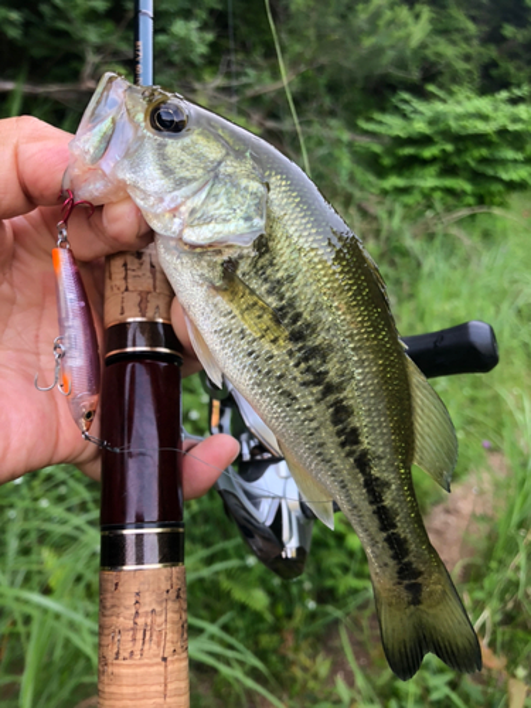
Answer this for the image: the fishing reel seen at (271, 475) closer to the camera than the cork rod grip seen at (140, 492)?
No
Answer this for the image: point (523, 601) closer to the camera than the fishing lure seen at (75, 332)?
No
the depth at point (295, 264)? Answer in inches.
6.5 inches
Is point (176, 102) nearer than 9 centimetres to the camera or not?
No
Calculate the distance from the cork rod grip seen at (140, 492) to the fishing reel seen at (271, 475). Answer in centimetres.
8.3 centimetres
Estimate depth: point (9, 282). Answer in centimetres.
19.6 centimetres
